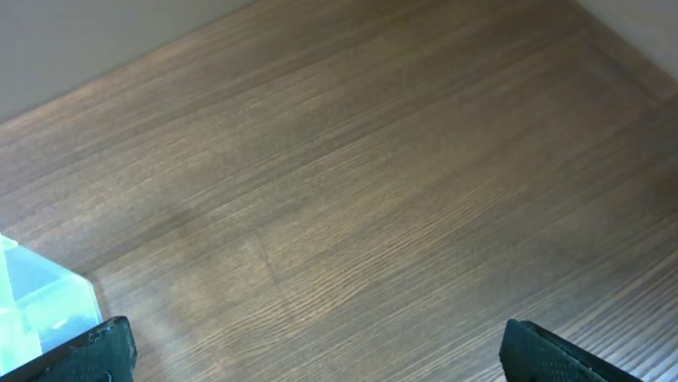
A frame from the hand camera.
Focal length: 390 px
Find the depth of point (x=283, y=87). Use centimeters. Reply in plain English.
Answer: The camera sees point (x=283, y=87) at a depth of 44.8 centimeters.
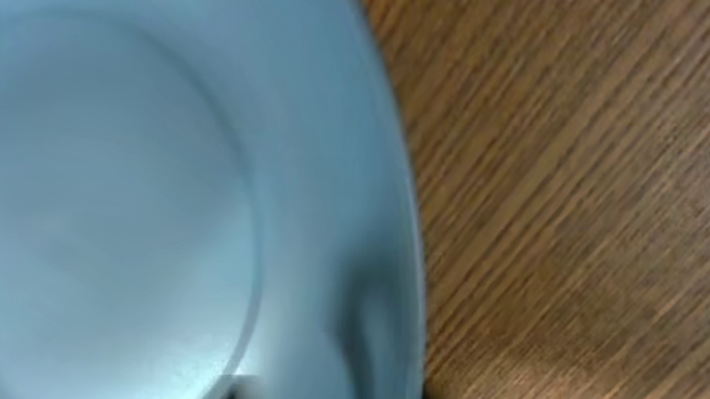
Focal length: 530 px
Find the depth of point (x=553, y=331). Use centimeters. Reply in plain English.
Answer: The camera sees point (x=553, y=331) at a depth of 10.7 centimeters.
